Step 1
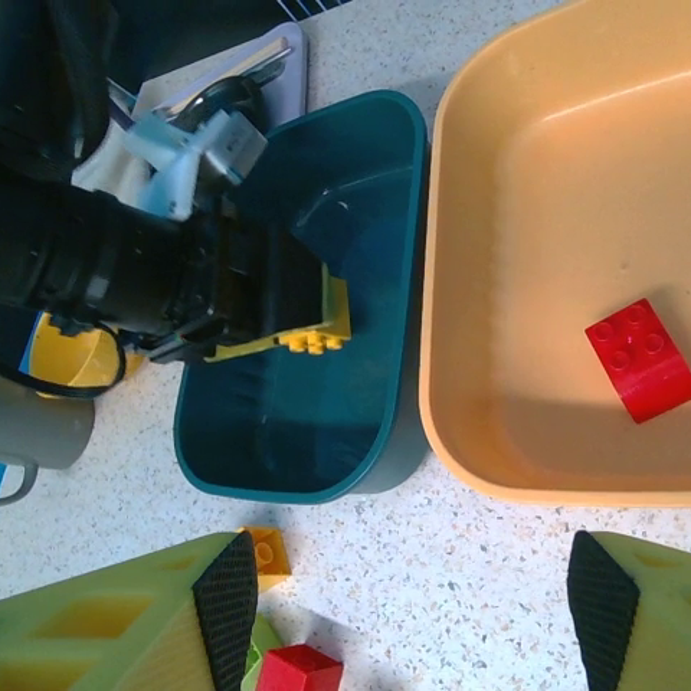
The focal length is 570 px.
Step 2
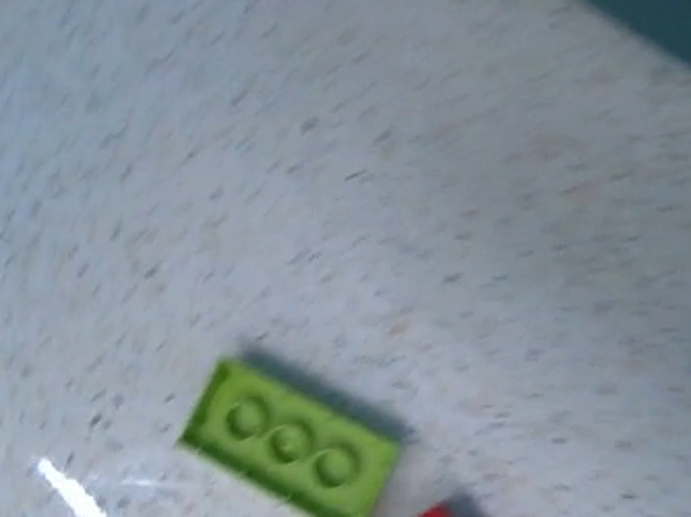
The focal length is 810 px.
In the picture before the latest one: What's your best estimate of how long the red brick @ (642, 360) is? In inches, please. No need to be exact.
2 inches

